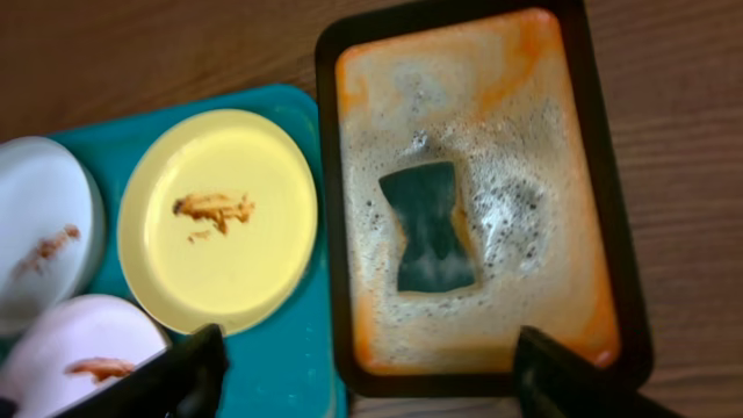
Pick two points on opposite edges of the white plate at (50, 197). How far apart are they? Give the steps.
True span ≈ 15.8 cm
Edges: (52, 142), (52, 305)
Apparent span = 305 − 142 = 163 px
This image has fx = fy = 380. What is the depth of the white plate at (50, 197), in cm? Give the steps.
Distance = focal length × true span / apparent span = 380 × 15.8 / 163 = 36.8 cm
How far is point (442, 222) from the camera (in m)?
0.25
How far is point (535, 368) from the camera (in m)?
0.08
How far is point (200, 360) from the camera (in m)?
0.08
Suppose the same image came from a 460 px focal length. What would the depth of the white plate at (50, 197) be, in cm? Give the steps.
Distance = focal length × true span / apparent span = 460 × 15.8 / 163 = 44.6 cm
